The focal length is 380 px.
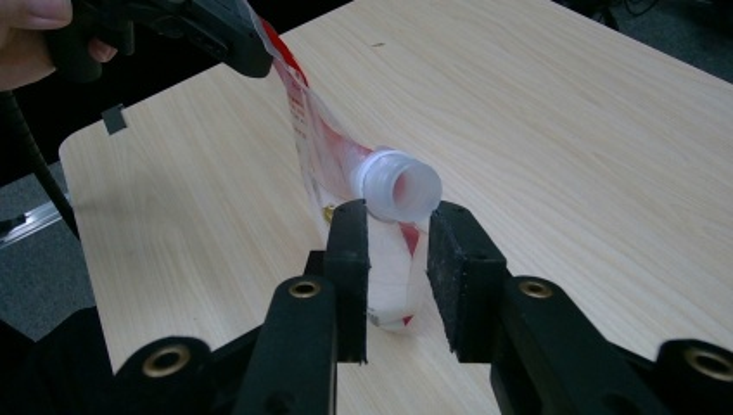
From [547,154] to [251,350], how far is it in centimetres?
34.0

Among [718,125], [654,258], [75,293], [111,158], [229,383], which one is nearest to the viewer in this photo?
[229,383]

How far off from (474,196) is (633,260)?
0.415 feet

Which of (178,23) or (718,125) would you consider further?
(718,125)

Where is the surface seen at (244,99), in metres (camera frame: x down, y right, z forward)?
(-0.123, -0.139, 0.429)

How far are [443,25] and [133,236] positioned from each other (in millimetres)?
418

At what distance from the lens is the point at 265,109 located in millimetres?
415

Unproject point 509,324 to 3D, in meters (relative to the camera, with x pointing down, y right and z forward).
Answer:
(0.021, 0.026, 0.068)

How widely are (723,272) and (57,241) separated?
141.4cm

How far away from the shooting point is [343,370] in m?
0.260

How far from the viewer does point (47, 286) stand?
3.323ft

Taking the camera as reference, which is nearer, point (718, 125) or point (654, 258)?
point (654, 258)

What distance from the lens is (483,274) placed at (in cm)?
7.5

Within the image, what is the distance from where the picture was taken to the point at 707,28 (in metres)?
1.318

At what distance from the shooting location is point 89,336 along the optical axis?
376 millimetres

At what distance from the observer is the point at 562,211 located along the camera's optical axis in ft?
1.013

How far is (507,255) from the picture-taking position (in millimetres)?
293

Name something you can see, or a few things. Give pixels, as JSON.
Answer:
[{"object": "white spout", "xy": [398, 185]}]
